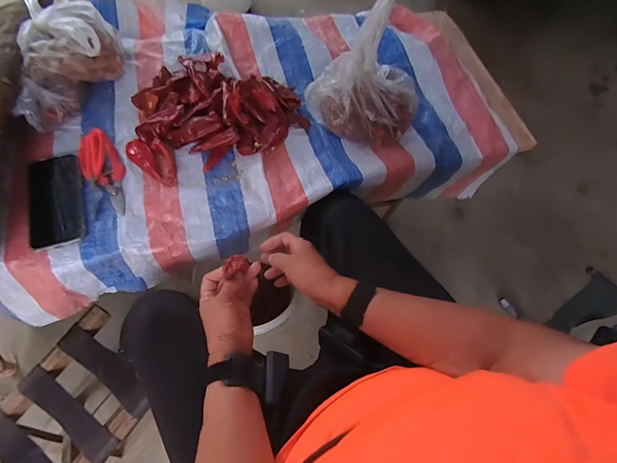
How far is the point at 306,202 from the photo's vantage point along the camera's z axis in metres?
0.55

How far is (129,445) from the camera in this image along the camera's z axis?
75.4cm

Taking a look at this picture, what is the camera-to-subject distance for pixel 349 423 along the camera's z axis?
1.090 ft

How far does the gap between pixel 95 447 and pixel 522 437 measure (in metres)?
0.62

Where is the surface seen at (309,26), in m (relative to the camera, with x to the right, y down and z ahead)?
(0.000, -0.451, 0.724)

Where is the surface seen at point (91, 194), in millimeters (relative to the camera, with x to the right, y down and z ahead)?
(-351, -60, 510)

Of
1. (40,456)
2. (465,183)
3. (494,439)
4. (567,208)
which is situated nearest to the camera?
(494,439)

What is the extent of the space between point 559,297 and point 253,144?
1.10m

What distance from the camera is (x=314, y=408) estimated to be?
0.40 metres

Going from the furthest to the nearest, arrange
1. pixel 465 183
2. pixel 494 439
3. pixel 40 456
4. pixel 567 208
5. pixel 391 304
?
pixel 567 208, pixel 465 183, pixel 40 456, pixel 391 304, pixel 494 439

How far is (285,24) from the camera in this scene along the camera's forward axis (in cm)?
68.7

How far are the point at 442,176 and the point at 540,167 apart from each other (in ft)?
2.61

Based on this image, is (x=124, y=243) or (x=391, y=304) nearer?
(x=391, y=304)

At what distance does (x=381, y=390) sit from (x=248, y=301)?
0.732 feet

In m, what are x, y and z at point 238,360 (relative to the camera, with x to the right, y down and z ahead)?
(-0.084, 0.153, 0.392)

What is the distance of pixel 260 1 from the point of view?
5.112 feet

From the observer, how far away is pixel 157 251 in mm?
509

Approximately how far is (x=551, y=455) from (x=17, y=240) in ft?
2.12

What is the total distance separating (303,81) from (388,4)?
0.699ft

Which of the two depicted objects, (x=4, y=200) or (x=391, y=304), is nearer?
(x=391, y=304)

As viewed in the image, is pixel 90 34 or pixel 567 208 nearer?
pixel 90 34

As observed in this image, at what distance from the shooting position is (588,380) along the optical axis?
0.25 meters

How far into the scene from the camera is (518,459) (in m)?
0.22
